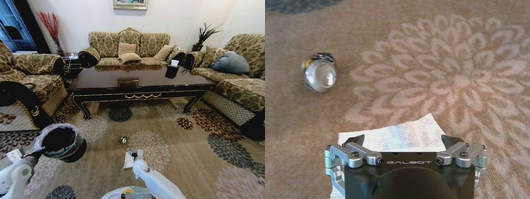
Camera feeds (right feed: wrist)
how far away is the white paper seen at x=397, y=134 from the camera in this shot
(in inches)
10.7 inches

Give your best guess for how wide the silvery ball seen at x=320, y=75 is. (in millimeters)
59 millimeters

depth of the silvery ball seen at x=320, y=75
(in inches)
12.0 inches

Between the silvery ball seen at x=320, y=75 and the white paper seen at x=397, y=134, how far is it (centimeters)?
18.1 centimeters

